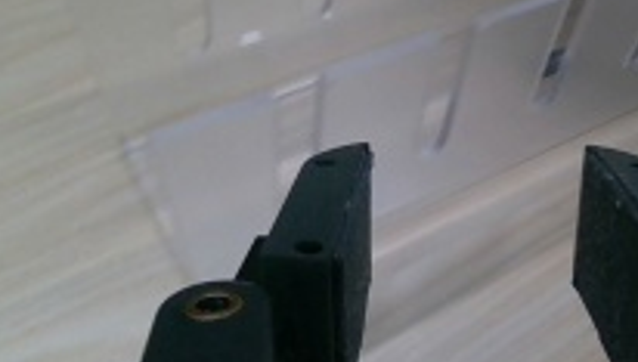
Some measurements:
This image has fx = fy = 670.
**Question:** Looking at this photo, what's the depth of pixel 453,57? Use centimeters. Use a full sentence.
**Answer:** Pixel 453,57 is at a depth of 15 cm.

**Question:** For the log: distance between the rack at 428,97 and pixel 453,57? Use centimeters. Use a full sentence.
**Answer:** The straight-line distance between the rack at 428,97 and pixel 453,57 is 1 cm.

**Question:** Figure out whether pixel 168,10 or pixel 38,17 is nearer the camera. Use a full sentence.
**Answer:** Of pixel 38,17 and pixel 168,10, the one in front from the camera's view is pixel 168,10.

**Question:** Depth-wise, which is further back, pixel 360,236 or the rack at 428,97? Use a full sentence.
**Answer:** Comparing how far pixel 360,236 and the rack at 428,97 are from the camera, the farther is the rack at 428,97.

**Question:** Checking: how far is pixel 583,57 from my camera right now? Use centimeters. Use a full sentence.
**Answer:** In camera coordinates, pixel 583,57 has a depth of 18 cm.

**Question:** What's the range from the camera to pixel 373,32? Use centimeters. Use a full sentence.
**Answer:** Along the camera's viewing axis, pixel 373,32 is 24 cm out.

**Question:** Give me the depth of pixel 401,100. Use centimeters. Use a full sentence.
**Answer:** In camera coordinates, pixel 401,100 has a depth of 15 cm.

